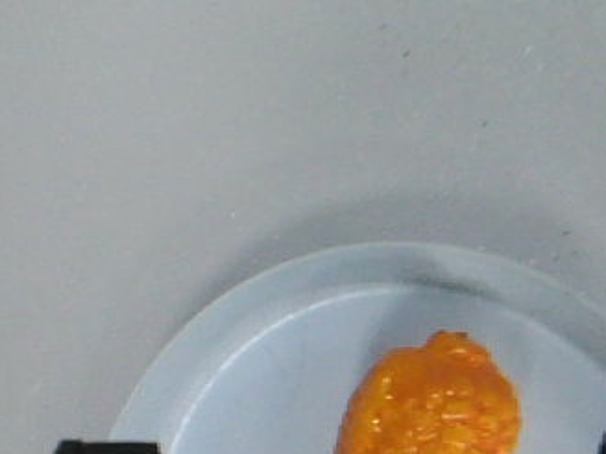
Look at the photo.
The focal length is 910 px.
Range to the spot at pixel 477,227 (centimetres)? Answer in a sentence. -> The spot at pixel 477,227 lies at roughly 26.0 centimetres from the camera.
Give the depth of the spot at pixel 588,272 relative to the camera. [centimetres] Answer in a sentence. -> Measured from the camera, the spot at pixel 588,272 is 25.2 centimetres away.
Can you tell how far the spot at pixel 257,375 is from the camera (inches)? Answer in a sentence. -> From where the picture was taken, the spot at pixel 257,375 is about 10.8 inches away.
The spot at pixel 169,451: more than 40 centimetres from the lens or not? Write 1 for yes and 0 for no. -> 0
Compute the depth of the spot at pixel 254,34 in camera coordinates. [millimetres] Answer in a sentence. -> Along the camera's viewing axis, the spot at pixel 254,34 is 279 millimetres out.
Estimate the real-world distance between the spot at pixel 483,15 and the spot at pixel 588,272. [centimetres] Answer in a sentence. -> The spot at pixel 588,272 lies at a distance from the spot at pixel 483,15 of about 7.9 centimetres.
